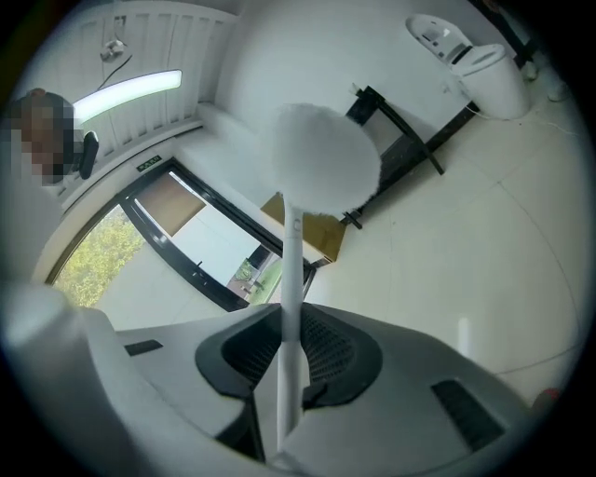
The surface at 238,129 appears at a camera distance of 1.6m.
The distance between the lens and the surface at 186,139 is 1.5m.
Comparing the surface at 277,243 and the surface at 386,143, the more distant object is the surface at 277,243.
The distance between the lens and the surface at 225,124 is 1.6m.
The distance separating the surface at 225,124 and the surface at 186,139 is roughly 0.6m.
